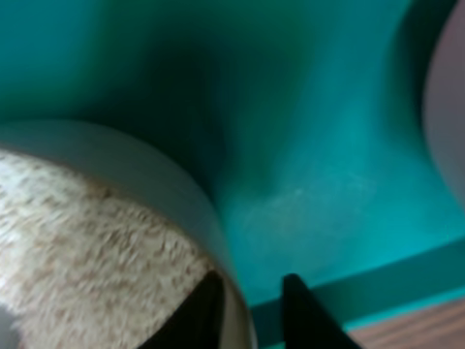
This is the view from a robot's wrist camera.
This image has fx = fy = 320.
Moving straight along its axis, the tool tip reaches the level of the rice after 1.8 centimeters.
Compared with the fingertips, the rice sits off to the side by 6.4 centimeters left.
